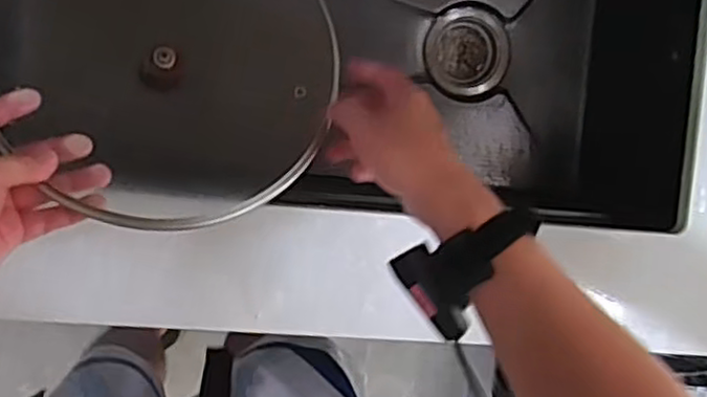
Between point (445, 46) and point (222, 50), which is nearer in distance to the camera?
point (222, 50)

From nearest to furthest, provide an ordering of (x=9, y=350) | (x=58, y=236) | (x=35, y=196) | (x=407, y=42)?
(x=35, y=196), (x=58, y=236), (x=407, y=42), (x=9, y=350)

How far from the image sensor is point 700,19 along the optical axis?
0.701m

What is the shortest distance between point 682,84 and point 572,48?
0.605 feet

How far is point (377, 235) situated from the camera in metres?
0.659

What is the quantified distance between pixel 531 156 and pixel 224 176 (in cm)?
37.9

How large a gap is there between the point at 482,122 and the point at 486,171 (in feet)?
0.202

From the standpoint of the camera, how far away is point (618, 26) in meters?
0.820

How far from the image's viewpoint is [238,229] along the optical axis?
643 millimetres

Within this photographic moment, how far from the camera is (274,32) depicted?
30.65 inches

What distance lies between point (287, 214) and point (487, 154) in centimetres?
33.0

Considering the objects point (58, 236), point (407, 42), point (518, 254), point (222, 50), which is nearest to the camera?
point (518, 254)

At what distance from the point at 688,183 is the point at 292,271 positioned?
39.6cm

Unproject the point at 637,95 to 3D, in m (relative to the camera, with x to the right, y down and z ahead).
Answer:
(0.316, -0.116, 0.795)

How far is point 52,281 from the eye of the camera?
601mm

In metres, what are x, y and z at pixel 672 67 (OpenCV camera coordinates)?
(0.330, -0.137, 0.736)

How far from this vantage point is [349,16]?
33.92 inches

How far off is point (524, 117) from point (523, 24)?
11.6 centimetres

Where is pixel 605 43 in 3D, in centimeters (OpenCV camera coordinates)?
(30.0, -18.6, 84.5)

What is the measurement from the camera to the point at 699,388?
2.459 ft

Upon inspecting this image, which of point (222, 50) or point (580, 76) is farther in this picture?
point (580, 76)

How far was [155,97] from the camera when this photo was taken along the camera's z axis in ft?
2.581
